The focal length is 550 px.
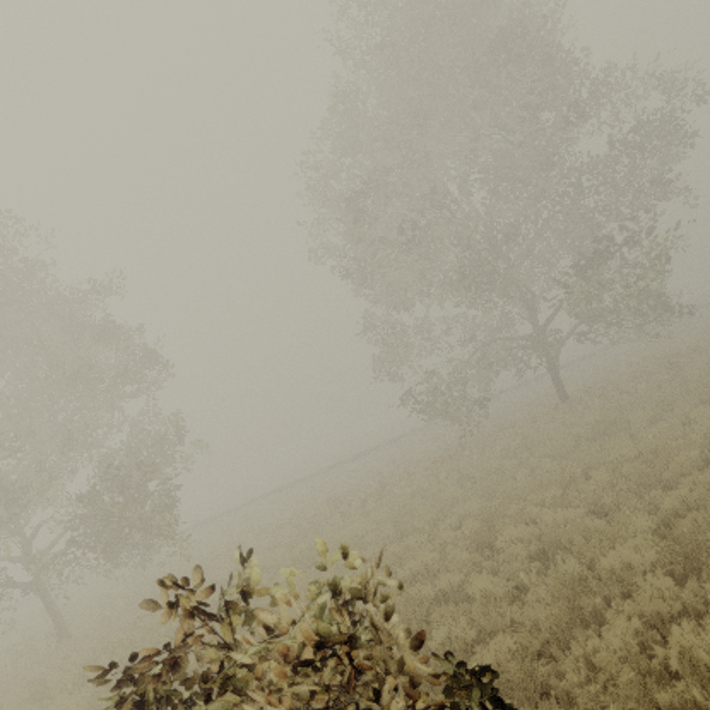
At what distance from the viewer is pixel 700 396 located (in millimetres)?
15830

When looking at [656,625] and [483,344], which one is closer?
[656,625]

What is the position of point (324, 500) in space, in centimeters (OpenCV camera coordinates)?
(-155, 705, 2577)

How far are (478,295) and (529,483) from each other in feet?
29.6

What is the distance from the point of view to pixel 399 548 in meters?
12.4

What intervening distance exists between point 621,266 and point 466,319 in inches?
335

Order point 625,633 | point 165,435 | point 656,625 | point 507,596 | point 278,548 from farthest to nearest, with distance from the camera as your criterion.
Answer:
point 165,435
point 278,548
point 507,596
point 656,625
point 625,633

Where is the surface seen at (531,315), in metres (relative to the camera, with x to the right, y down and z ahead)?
(7.46, -1.58, 24.63)

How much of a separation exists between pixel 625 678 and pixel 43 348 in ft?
67.2

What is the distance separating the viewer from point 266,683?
3.39m

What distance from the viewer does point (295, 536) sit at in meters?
20.5

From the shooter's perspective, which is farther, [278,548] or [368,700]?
[278,548]

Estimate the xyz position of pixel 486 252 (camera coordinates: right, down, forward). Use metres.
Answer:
(4.76, -3.70, 21.18)

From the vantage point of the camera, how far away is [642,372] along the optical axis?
23.5 meters

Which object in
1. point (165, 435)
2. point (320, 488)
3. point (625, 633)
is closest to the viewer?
point (625, 633)

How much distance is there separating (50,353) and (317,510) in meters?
12.1

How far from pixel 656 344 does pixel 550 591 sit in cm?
3044

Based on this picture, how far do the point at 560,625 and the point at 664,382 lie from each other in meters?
17.2

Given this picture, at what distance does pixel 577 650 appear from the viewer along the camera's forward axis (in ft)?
20.2

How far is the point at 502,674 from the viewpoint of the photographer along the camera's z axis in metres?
5.98

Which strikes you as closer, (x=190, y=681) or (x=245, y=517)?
(x=190, y=681)

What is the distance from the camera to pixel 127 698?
127 inches

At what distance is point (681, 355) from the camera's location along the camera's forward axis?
83.0 ft
